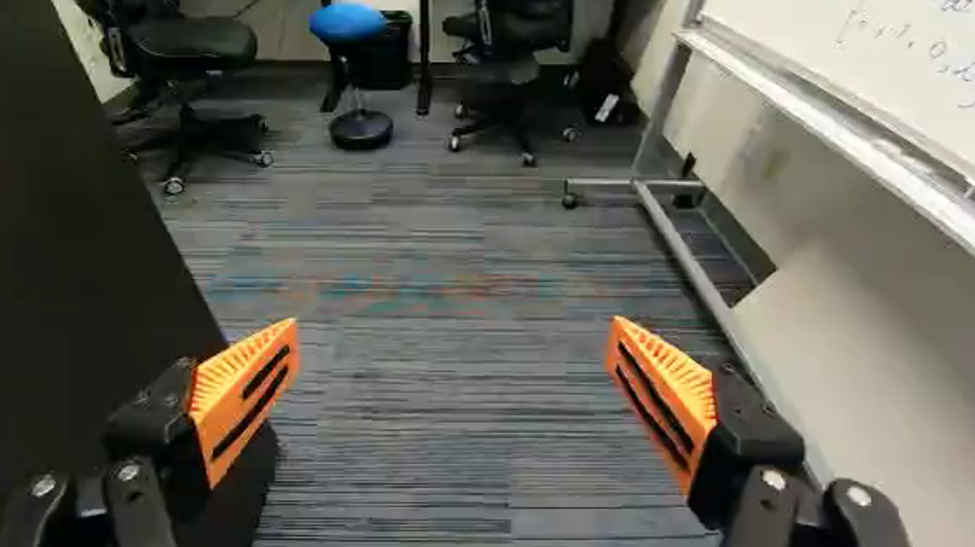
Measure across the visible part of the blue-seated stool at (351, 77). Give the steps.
Real size ~ 63.0 cm
Edges: (347, 3), (355, 150)
Size in pixels = sqrt((355 - 347)**2 + (150 - 3)**2) = 147 px
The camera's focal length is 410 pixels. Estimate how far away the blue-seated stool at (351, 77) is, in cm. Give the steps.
Distance from the camera = focal length * real size / size in pixels = 410 * 63.0 / 147 = 175.7 cm
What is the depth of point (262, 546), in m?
0.834
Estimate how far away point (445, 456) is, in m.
0.968
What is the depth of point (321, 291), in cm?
135.6
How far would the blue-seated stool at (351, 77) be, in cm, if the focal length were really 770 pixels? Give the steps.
Distance from the camera = focal length * real size / size in pixels = 770 * 63.0 / 147 = 330.0 cm
